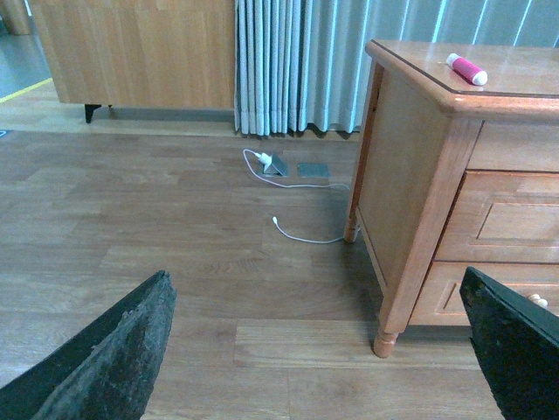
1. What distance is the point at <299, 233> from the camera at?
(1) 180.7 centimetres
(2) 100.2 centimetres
(2) 100.2 centimetres
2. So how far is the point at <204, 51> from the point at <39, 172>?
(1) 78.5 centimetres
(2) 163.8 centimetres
(1) 78.5 centimetres
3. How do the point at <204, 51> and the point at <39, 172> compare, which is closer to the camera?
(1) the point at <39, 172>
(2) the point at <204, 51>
(1) the point at <39, 172>
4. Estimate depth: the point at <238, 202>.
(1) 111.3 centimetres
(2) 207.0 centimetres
(1) 111.3 centimetres
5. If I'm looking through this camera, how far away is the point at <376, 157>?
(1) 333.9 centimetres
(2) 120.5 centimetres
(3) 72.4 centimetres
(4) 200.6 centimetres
(3) 72.4 centimetres
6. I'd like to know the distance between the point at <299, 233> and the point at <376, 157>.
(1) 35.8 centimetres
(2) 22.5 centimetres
(1) 35.8 centimetres
